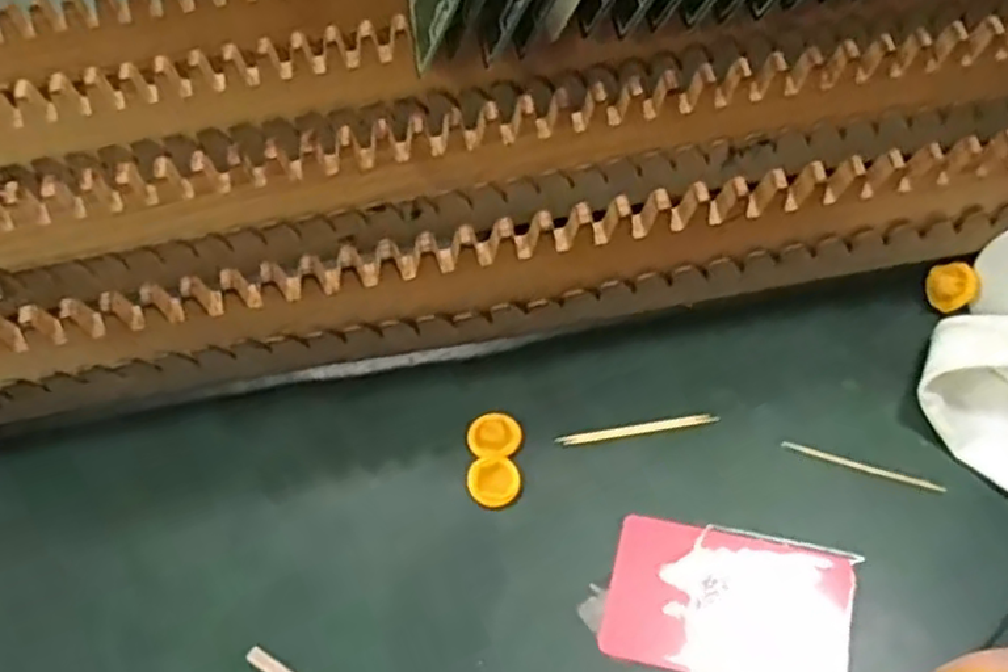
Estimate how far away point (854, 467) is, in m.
0.345
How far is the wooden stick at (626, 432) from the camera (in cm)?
35.6
